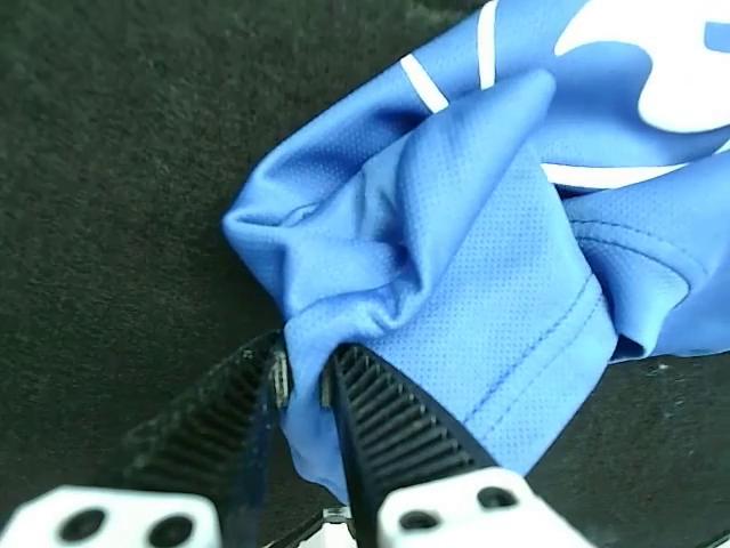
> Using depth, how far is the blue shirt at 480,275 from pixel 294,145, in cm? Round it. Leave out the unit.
6
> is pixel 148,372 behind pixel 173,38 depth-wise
Yes.
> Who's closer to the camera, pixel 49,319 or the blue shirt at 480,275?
blue shirt at 480,275
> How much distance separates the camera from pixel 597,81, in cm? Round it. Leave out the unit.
14
